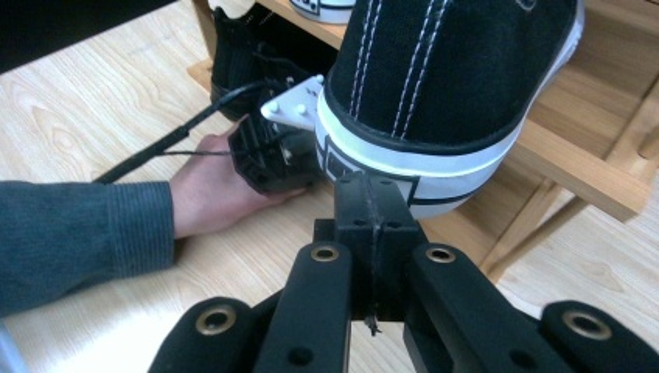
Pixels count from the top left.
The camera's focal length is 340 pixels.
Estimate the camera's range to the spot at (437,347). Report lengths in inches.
2.7in
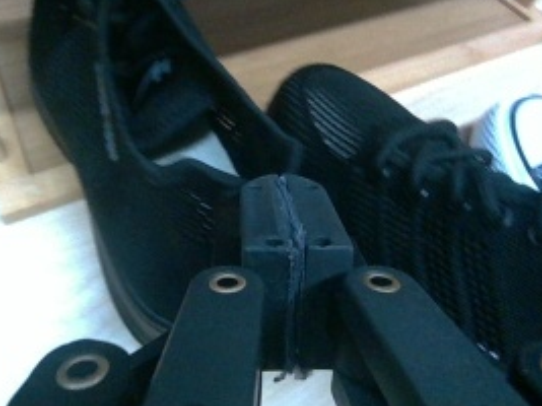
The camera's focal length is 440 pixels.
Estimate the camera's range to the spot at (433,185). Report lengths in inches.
7.0in
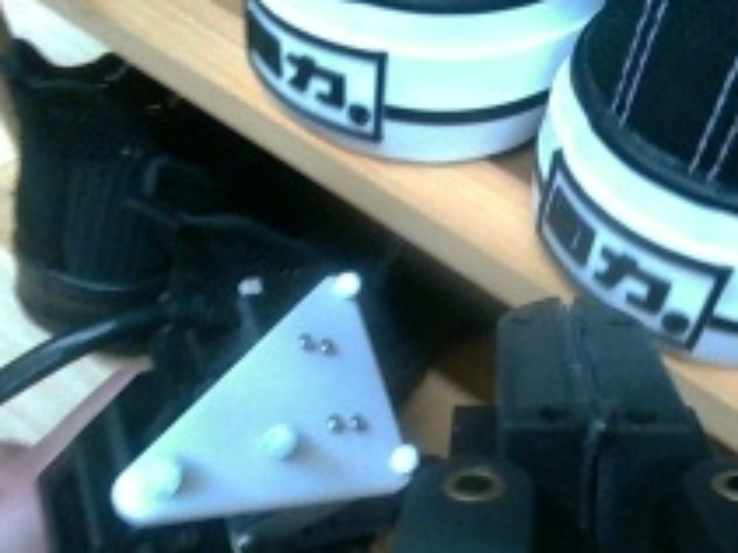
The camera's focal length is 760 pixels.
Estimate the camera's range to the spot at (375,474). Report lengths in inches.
6.5in
